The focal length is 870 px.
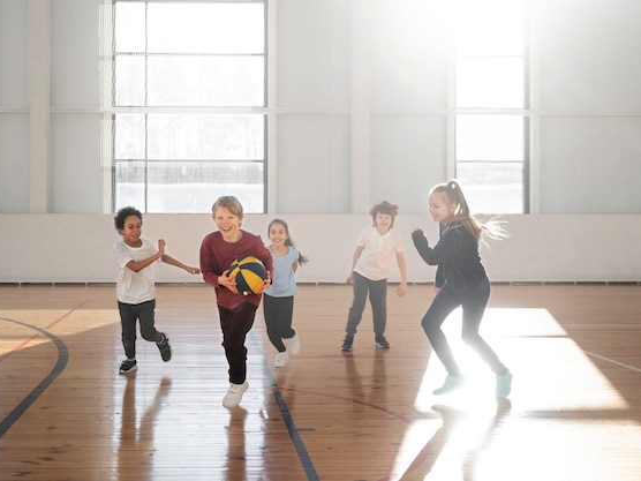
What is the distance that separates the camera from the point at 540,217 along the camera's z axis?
16501 mm

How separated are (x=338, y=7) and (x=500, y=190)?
187 inches

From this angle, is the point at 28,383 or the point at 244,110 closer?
the point at 28,383

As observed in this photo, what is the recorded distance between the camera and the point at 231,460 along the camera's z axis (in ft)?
13.8

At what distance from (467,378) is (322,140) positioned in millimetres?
10550

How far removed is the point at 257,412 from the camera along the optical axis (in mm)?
5342

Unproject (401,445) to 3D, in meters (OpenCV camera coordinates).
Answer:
(0.42, 1.07, 4.53)

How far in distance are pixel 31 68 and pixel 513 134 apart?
922 cm

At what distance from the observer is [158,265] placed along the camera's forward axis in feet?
53.3

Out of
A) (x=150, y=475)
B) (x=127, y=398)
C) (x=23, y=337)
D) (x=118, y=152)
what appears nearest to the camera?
(x=150, y=475)

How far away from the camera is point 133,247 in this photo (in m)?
6.61

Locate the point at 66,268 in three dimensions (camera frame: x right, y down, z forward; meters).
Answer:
(-4.74, 0.52, 16.12)

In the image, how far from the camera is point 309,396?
588cm

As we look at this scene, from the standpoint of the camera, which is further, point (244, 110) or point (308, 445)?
point (244, 110)

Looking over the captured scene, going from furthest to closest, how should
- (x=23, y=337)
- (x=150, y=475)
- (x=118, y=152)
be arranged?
(x=118, y=152)
(x=23, y=337)
(x=150, y=475)

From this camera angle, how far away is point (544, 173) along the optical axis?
55.2 ft

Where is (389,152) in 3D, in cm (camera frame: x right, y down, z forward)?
(132, -168, 1660)

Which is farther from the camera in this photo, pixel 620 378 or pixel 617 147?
pixel 617 147

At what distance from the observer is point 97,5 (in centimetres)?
1634

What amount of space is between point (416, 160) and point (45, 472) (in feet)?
43.5

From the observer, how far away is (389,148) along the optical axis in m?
16.6

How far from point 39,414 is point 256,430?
1.40m

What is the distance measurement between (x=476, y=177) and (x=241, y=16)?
5493mm
